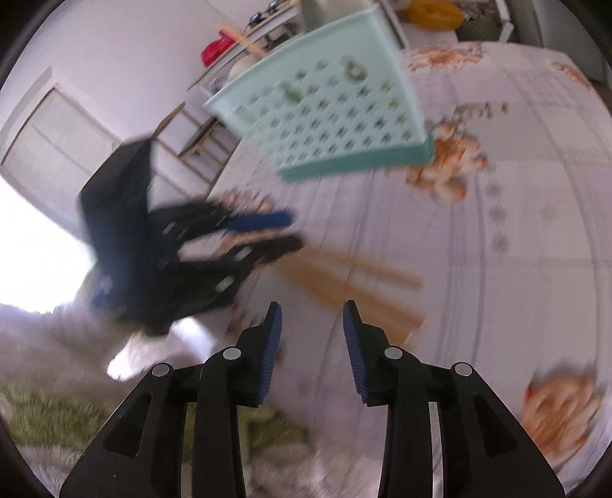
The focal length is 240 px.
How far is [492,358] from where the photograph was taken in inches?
3.84

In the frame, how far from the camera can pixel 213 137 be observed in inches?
68.94

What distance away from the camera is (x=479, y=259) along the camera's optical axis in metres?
0.129

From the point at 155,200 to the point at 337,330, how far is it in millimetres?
2163

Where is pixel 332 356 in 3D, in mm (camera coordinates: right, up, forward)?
(14, -73, 153)

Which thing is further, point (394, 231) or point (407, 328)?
point (394, 231)

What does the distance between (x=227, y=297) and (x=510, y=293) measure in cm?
18.2

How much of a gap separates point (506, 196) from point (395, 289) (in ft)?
0.382

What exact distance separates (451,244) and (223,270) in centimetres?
15.7

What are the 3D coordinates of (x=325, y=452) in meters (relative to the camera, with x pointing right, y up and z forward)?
(0.009, -0.137, 0.118)

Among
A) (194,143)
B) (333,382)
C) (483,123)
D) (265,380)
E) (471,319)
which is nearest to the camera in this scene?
(265,380)

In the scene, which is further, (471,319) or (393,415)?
(471,319)

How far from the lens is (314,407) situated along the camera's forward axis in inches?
5.54

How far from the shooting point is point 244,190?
1.094ft

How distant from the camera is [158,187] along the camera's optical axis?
5.602 ft

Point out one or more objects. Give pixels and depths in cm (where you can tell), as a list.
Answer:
- chopsticks (352, 294): 17.0 cm
- tablecloth (516, 238)
- utensil holder (329, 111): 17.2 cm

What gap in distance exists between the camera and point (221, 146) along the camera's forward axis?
6.018ft

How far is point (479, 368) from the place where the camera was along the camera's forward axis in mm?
100
